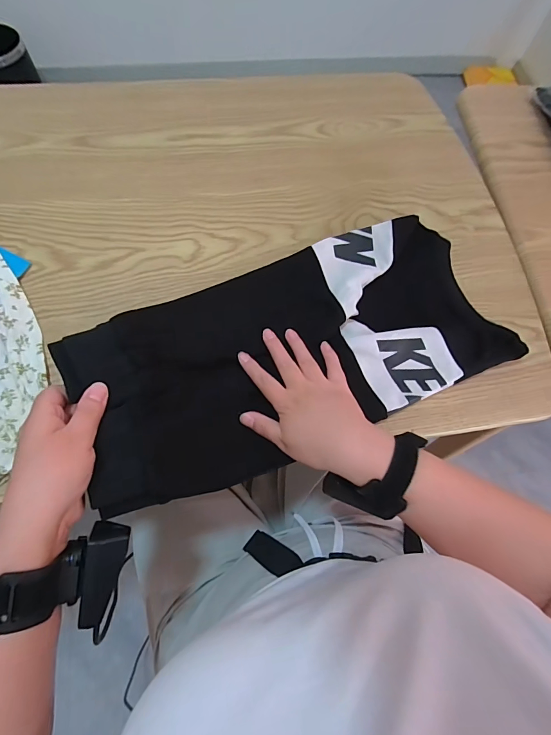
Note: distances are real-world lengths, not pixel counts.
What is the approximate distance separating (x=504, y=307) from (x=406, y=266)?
0.459 feet

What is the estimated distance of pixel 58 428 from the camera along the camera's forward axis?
276 millimetres

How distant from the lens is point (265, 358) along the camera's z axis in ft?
1.272

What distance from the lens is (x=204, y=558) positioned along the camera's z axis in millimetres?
500

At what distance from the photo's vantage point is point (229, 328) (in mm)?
393

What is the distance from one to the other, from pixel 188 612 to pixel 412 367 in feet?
1.372

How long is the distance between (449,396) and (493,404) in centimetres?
5.2

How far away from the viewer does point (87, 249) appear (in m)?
0.439

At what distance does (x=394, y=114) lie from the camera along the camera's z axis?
0.566 meters

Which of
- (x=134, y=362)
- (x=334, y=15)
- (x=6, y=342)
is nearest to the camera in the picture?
(x=134, y=362)

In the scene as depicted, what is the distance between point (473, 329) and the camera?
40.2cm

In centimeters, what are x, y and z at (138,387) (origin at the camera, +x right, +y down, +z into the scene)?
(-12.3, 1.9, 32.2)

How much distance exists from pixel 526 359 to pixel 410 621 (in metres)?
0.348

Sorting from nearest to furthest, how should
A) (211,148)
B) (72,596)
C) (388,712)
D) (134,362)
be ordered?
(388,712), (72,596), (134,362), (211,148)

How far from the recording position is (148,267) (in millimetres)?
438

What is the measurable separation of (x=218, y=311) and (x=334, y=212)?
225mm

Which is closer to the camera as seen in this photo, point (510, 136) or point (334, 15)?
point (510, 136)

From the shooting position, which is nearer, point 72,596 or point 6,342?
point 72,596

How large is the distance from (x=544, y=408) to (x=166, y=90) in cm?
70.1

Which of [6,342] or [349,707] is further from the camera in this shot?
[6,342]

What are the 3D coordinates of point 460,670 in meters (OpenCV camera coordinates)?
(0.086, 0.141, 0.166)

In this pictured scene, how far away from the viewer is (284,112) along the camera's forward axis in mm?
571

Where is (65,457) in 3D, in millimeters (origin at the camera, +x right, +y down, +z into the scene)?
(-157, 68, 267)
